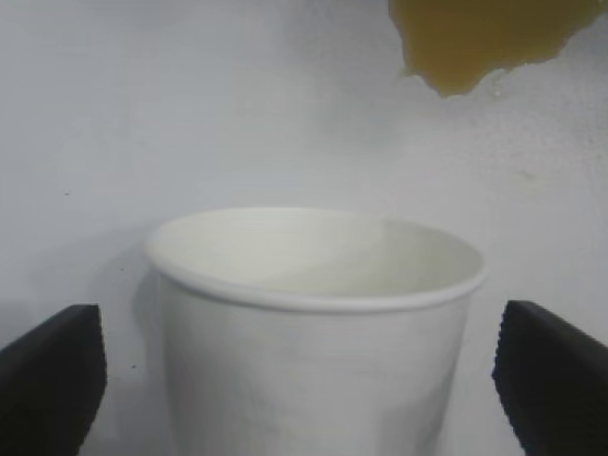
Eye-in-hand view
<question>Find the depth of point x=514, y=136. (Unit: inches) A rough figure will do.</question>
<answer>6</answer>
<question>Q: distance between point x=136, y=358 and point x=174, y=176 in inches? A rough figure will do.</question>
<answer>2</answer>
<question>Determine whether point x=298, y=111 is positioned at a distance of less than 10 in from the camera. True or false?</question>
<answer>true</answer>
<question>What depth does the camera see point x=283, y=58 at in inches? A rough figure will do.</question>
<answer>6</answer>
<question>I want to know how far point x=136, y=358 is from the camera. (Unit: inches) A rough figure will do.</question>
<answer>6</answer>
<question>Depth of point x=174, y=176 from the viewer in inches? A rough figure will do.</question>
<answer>6</answer>
